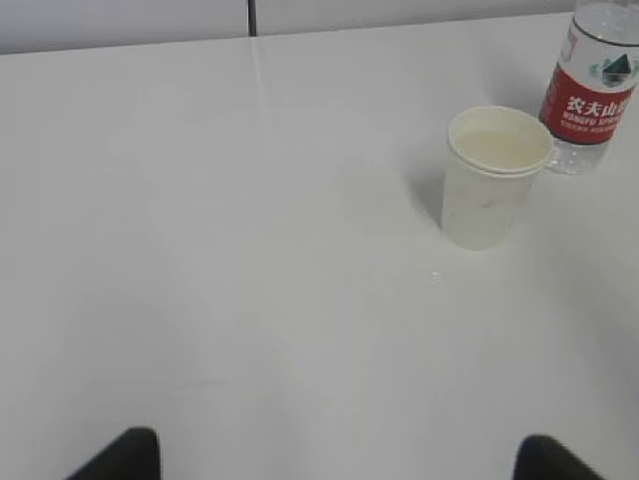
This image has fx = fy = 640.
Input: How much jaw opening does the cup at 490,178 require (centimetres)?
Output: Approx. 6.1 centimetres.
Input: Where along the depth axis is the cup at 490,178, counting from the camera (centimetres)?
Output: Approx. 42.1 centimetres.
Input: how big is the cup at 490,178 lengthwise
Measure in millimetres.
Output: Approx. 102 millimetres.
